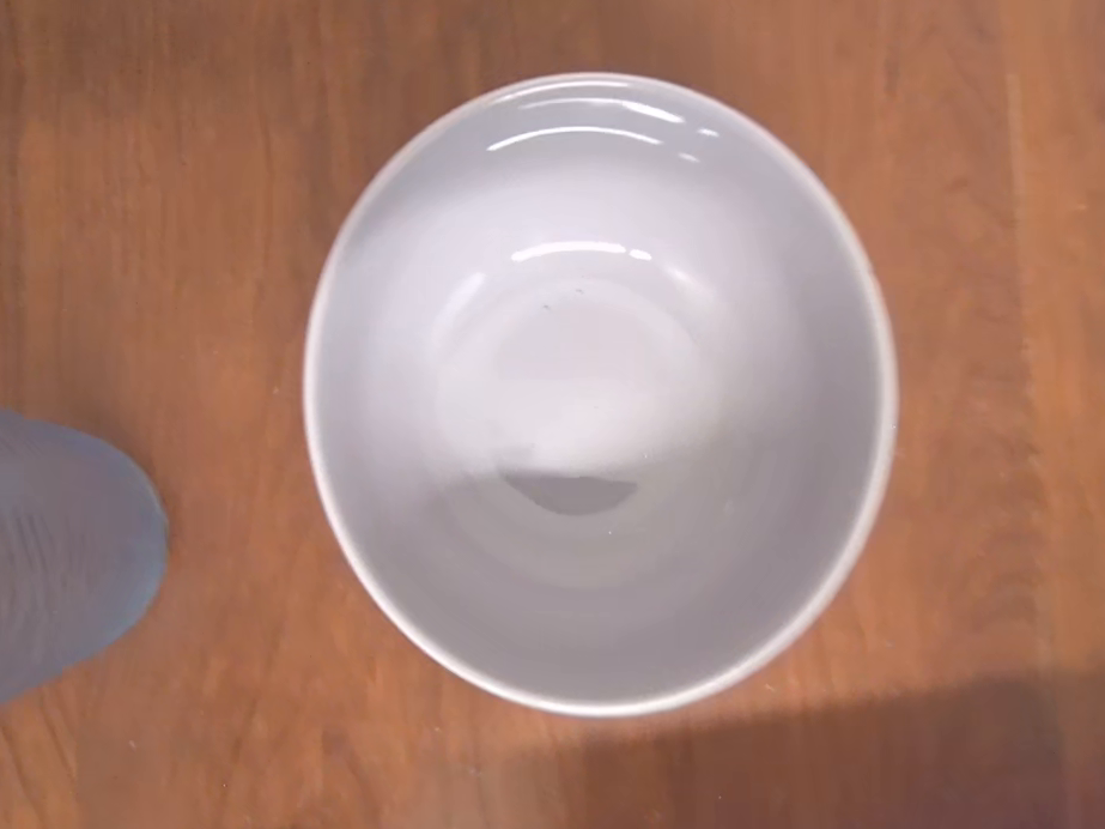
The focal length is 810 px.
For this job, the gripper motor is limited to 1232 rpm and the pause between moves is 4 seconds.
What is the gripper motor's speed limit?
1232 rpm

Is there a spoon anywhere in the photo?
No, there is no spoon in view.

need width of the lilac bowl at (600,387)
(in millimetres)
159

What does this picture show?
An empty, glossy pale bowl seen from above on a brown wood-grain surface, with a blue-grey gripper finger at the left edge.

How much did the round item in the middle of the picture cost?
Can't tell from the photo.

